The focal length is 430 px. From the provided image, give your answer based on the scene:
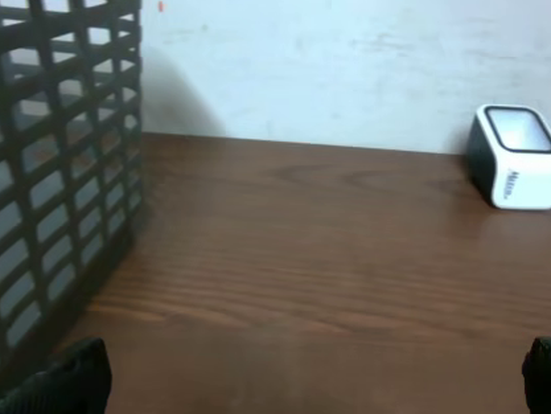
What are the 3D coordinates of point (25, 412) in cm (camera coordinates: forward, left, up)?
(7.2, 4.0, -3.3)

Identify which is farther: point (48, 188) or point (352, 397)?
point (352, 397)

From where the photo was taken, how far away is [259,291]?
1.170 ft

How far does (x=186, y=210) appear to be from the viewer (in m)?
0.46

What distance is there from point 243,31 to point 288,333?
1.324ft

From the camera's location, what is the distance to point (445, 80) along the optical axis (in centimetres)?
55.9

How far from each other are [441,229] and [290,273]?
17.8 cm

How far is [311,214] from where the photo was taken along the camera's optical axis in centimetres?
45.9

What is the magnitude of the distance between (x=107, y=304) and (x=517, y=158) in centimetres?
43.1

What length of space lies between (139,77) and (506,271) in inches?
14.30

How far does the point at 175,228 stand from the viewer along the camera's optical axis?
435mm

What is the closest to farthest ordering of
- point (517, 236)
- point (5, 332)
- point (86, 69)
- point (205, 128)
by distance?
1. point (5, 332)
2. point (86, 69)
3. point (517, 236)
4. point (205, 128)

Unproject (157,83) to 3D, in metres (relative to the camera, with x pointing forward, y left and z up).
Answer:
(0.607, 0.160, 0.169)

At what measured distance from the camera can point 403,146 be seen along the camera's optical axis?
2.008ft

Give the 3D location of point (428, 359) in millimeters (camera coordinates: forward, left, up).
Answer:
(298, -110, -109)

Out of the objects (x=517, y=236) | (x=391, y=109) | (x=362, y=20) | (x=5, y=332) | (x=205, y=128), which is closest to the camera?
(x=5, y=332)

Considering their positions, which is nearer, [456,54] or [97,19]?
[97,19]

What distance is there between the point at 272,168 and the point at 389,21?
0.775 ft

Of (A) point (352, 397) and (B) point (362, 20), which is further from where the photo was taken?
(B) point (362, 20)

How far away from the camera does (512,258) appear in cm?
39.9

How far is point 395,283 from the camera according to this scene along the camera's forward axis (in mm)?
365

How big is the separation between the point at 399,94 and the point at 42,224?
1.543 ft

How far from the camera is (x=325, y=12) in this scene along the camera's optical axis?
535mm
